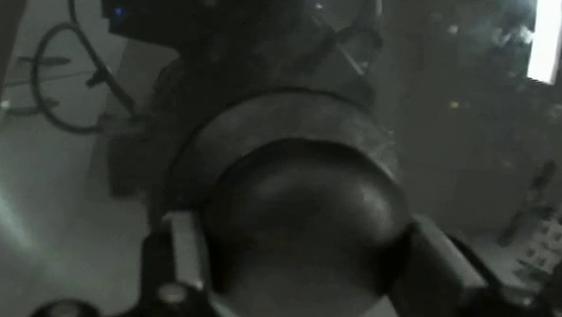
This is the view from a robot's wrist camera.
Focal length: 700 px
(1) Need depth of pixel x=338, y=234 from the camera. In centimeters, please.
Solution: 15.9 centimeters
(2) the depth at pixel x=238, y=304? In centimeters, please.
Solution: 16.1 centimeters
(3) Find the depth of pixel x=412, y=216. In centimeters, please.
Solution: 16.8 centimeters
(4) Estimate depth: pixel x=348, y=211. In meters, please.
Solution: 0.159 meters
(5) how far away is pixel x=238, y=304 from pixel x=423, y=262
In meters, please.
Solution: 0.042 meters
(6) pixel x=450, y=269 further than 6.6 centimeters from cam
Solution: yes
